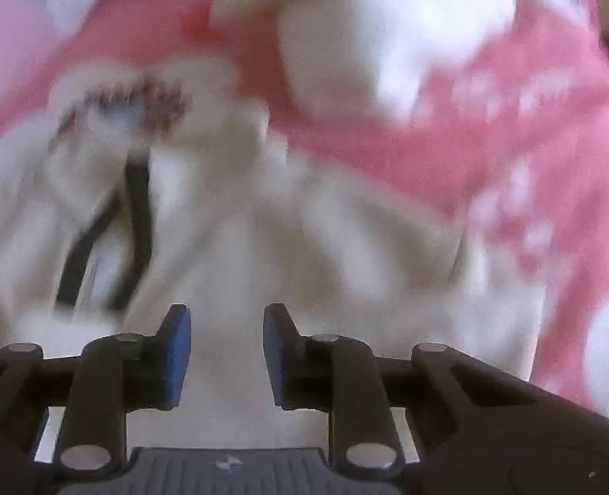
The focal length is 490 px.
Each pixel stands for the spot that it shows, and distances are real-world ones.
the point at x=435, y=395 distance from the point at x=351, y=174 - 9.3 inches
depth difference (the point at x=549, y=24 farther than the point at x=555, y=76) - 2.6 inches
range to the point at x=414, y=282 - 9.1 inches
foreground pick, the point at x=351, y=174 vs the point at x=337, y=378 - The point at x=337, y=378
the point at x=222, y=435 observed depth - 7.6 inches
the point at x=435, y=395 camera range - 3.1 inches
